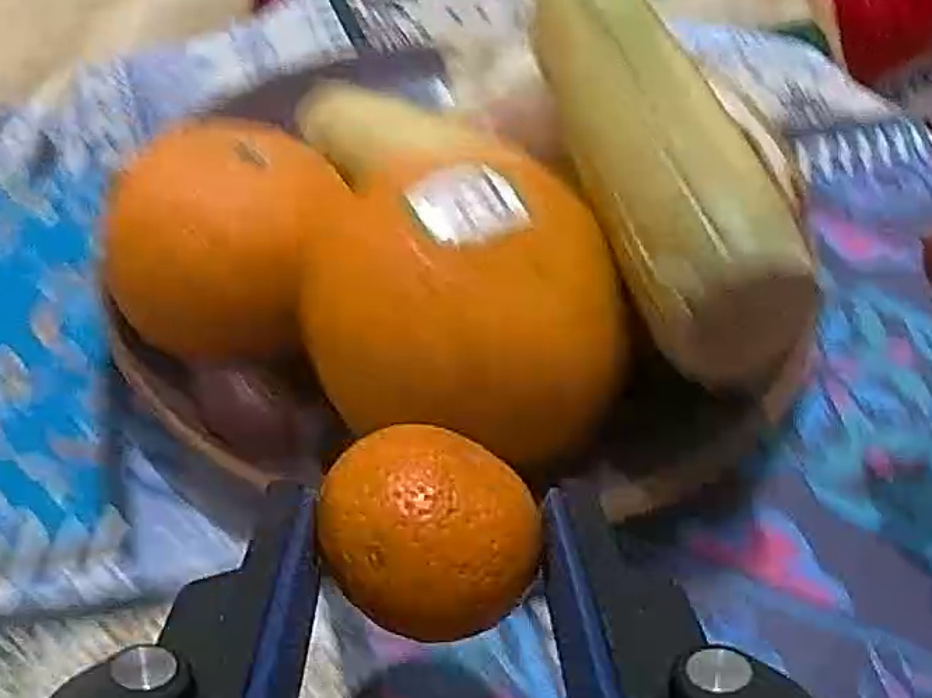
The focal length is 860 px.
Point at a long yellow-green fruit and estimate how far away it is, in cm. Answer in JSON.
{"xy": [708, 237], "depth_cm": 14.6}
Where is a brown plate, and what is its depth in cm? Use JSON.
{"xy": [669, 438], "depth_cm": 18.2}
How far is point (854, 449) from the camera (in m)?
0.201
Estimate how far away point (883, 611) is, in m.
0.167
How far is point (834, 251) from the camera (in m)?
0.256
